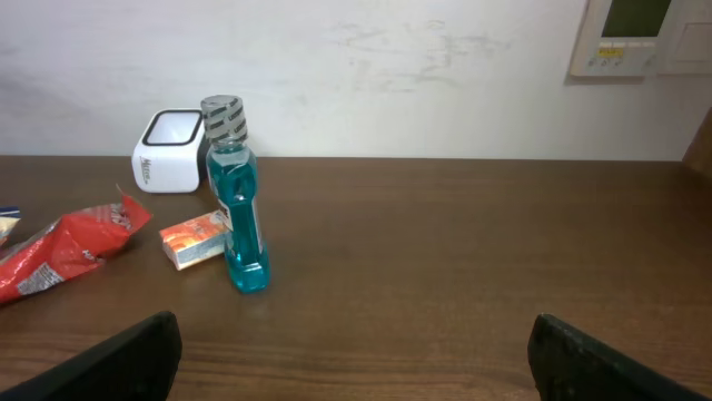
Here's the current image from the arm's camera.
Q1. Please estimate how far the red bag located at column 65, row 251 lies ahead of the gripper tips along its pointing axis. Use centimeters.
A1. 21.8 cm from the fingertips.

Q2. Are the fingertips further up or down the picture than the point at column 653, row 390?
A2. In the picture, the fingertips appear further up.

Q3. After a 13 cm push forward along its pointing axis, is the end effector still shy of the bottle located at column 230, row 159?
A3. yep

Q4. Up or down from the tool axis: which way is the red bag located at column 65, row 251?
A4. It's down.

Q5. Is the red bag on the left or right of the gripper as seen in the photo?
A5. Left, that's it.

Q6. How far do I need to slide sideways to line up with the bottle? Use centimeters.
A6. That's 9.6 cm to the left.

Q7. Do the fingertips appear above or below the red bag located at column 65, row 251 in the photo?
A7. The fingertips appear below the red bag located at column 65, row 251 in the photo.

